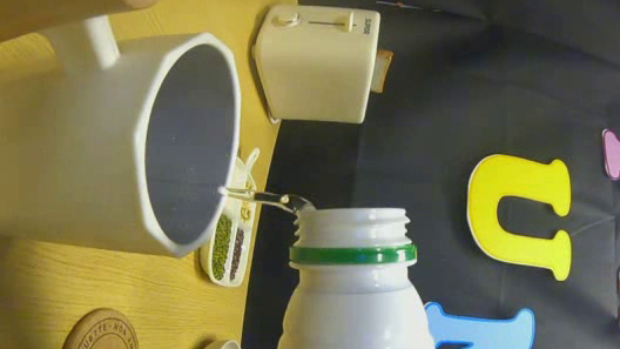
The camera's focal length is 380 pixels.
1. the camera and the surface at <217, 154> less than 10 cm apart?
nope
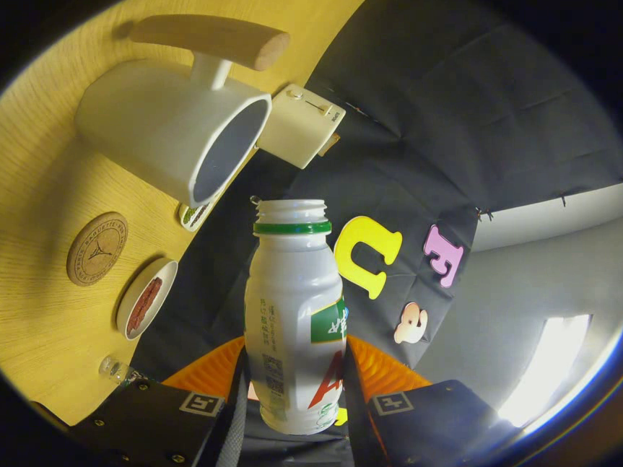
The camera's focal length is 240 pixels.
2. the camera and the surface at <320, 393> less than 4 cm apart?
nope
